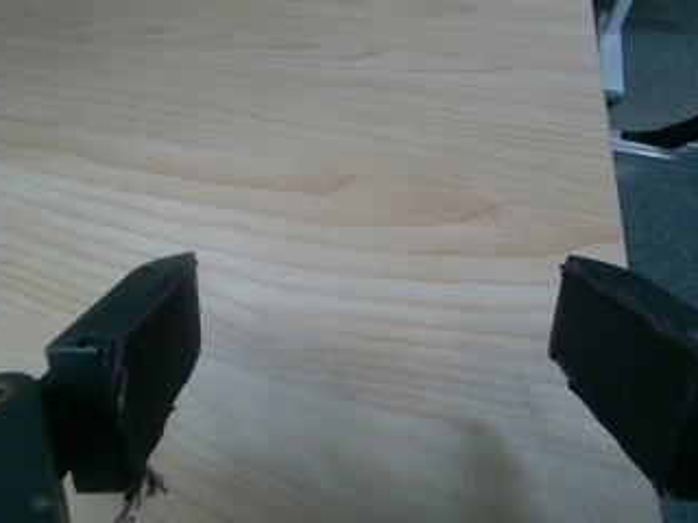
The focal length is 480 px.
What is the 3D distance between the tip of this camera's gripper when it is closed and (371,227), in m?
0.053

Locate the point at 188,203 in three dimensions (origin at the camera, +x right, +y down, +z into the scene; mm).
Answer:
(-58, -21, 170)

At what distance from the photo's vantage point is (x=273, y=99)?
0.700 feet

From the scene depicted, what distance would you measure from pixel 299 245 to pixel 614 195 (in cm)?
11.4

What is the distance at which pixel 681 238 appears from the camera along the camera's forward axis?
97.6cm

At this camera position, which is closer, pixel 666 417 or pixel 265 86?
pixel 666 417

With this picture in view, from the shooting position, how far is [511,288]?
0.147 meters

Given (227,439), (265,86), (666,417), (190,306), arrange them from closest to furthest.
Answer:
(666,417) < (190,306) < (227,439) < (265,86)

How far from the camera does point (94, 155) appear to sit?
187mm

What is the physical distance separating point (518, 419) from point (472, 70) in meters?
0.172

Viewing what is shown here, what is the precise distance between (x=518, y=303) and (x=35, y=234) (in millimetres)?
161

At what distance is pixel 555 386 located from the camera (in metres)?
0.126

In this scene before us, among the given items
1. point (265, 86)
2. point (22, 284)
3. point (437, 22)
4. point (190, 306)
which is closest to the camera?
point (190, 306)

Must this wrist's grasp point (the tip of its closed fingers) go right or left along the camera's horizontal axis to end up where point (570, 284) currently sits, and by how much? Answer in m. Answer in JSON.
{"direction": "right", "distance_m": 0.039}

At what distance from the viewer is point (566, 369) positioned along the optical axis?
0.096m

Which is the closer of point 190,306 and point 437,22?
point 190,306

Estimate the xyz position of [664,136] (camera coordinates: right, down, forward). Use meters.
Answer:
(0.726, -0.290, 1.119)

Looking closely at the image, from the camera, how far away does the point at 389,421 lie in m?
0.119

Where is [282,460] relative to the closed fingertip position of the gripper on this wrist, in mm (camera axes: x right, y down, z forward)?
(-20, 41, 0)

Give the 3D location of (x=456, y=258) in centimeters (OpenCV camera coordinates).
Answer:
(3.4, -0.1, 15.4)

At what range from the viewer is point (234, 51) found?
0.242 m

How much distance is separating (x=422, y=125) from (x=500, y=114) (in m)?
0.035

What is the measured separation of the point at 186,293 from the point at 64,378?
0.029 meters

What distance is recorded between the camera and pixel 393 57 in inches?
9.34

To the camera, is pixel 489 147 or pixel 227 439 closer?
pixel 227 439

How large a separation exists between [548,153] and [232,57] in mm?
159

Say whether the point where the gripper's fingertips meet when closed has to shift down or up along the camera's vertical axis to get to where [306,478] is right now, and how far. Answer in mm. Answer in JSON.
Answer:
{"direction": "down", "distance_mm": 44}
